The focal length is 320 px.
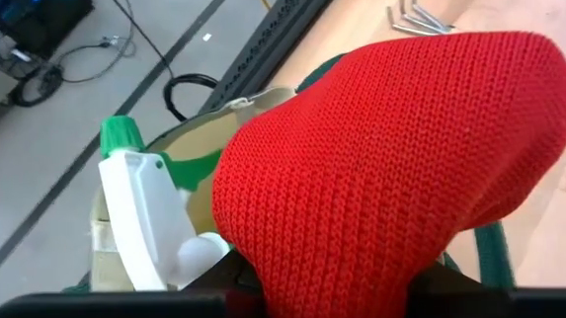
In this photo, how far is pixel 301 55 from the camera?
0.328m

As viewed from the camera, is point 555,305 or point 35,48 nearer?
point 555,305

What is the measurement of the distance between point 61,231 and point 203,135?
1574mm

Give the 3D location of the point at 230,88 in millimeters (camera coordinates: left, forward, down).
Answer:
(52, 315, -69)

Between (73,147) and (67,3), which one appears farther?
(67,3)

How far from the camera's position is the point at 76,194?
142.7 cm

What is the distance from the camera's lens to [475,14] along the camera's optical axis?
30.6 cm

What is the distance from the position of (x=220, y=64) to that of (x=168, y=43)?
0.375 meters

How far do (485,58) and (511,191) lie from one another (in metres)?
0.031

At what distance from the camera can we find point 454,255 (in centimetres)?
22.8

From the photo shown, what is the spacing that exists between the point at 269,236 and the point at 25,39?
2372 mm

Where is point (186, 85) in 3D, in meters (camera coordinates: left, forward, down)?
(0.453, 1.491, -0.343)

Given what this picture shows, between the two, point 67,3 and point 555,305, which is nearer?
point 555,305

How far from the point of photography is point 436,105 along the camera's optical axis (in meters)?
0.065

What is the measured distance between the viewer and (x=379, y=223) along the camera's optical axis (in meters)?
0.061

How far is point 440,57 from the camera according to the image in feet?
0.228

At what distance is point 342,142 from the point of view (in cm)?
6.7

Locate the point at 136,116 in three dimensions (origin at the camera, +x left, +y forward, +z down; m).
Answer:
(0.701, 1.521, -0.206)

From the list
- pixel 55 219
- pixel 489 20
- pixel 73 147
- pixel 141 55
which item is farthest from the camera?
pixel 141 55

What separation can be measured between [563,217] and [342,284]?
24.6 cm

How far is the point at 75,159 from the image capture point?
4.960ft

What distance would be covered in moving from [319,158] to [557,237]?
0.793 ft

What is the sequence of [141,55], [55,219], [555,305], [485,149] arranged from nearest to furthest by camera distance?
1. [555,305]
2. [485,149]
3. [55,219]
4. [141,55]
